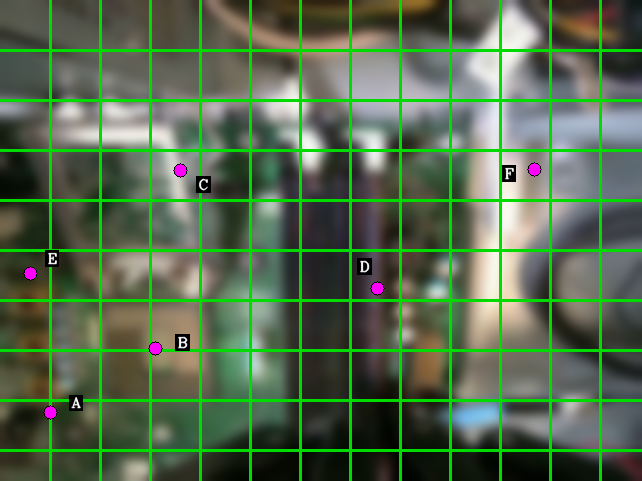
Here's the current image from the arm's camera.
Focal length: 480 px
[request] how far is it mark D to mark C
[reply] approx. 7.6 centimetres
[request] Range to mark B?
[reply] approx. 18.8 centimetres
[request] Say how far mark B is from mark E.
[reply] approx. 5.4 centimetres
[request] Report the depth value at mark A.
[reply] approx. 19.7 centimetres
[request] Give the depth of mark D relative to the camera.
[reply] approx. 16.6 centimetres
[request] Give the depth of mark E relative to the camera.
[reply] approx. 18.4 centimetres
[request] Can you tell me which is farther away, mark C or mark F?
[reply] mark F
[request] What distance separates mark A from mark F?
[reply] approx. 21.7 centimetres
